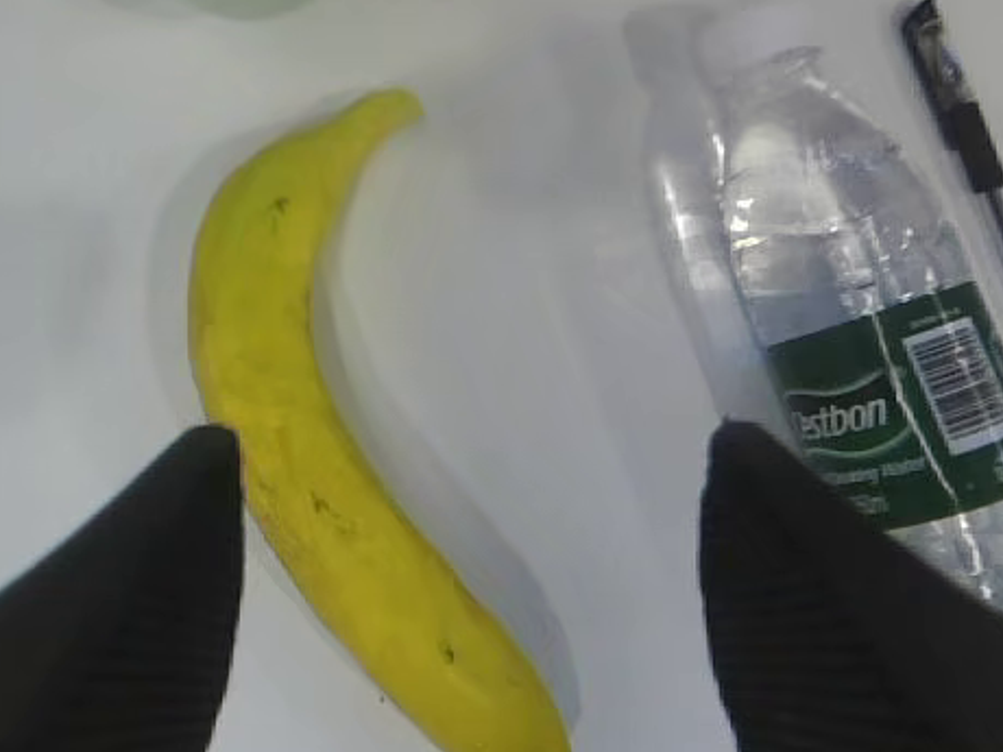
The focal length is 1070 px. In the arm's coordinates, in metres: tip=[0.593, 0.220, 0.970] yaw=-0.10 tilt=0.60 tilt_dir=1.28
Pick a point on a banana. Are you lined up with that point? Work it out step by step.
Banana: pixel (304, 406)
Where the gripper would land if lowered straight down: (384, 477)
Error right in the image ≈ -0.022 m
Error up in the image ≈ 0.018 m
Image right, in the arm's axes = (cos(yaw), sin(yaw)) = (cos(-0.10), sin(-0.10)) = (0.995, -0.100)
Image up, in the arm's axes = (-sin(yaw), cos(yaw)) = (0.100, 0.995)
Move = error right * image right + error up * image up = -0.022 * (0.995, -0.100) + 0.018 * (0.100, 0.995) = (-0.020, 0.020) m
New position = tip + move = (0.593, 0.220) + (-0.020, 0.020) = (0.573, 0.240) m
Length of the move = sqrt((-0.020)^2 + 0.020^2) = 0.028 m
Lined up (within 0.02 m)? 0.028 >= 0.02, so no
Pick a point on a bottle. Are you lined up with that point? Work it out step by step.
Bottle: pixel (871, 365)
Where the gripper would land if lowered straight down: (384, 477)
Error right in the image ≈ 0.123 m
Error up in the image ≈ 0.029 m
Image right, in the arm's axes = (cos(yaw), sin(yaw)) = (cos(-0.10), sin(-0.10)) = (0.995, -0.100)
Image up, in the arm's axes = (-sin(yaw), cos(yaw)) = (0.100, 0.995)
Move = error right * image right + error up * image up = 0.123 * (0.995, -0.100) + 0.029 * (0.100, 0.995) = (0.125, 0.017) m
New position = tip + move = (0.593, 0.220) + (0.125, 0.017) = (0.718, 0.237) m
Length of the move = sqrt(0.125^2 + 0.017^2) = 0.126 m
Lined up (within 0.02 m)? 0.126 >= 0.02, so no
